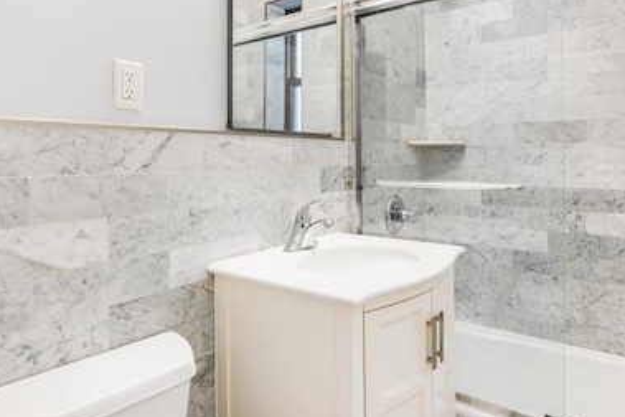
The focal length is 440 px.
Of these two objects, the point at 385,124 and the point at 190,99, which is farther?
the point at 385,124

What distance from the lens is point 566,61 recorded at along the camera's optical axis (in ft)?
6.03

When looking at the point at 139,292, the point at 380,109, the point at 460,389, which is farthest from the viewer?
the point at 380,109

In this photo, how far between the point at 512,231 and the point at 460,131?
1.56ft

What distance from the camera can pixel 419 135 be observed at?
194 cm

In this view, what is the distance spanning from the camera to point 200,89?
1.18m

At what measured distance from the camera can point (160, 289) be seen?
113 cm

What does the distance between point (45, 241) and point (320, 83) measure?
1.05m

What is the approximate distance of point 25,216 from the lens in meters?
0.89

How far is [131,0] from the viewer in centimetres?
101

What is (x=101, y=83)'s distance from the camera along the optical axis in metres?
0.98

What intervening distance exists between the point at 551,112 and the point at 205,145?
4.20ft

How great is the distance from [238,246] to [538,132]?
117 cm

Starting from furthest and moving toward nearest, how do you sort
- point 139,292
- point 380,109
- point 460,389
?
point 380,109, point 460,389, point 139,292

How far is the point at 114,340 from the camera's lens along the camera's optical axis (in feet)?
3.43

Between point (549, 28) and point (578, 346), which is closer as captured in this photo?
point (549, 28)

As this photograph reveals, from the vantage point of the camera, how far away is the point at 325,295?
985 mm

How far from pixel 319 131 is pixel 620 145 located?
129cm

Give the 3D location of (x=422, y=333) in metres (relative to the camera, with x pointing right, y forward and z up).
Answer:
(0.28, 1.14, -0.31)

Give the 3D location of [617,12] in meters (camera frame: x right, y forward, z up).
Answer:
(1.30, 1.75, 0.84)

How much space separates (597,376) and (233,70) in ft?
6.06

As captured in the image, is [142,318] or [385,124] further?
[385,124]

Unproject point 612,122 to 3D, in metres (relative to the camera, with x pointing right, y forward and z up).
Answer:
(1.29, 1.79, 0.37)
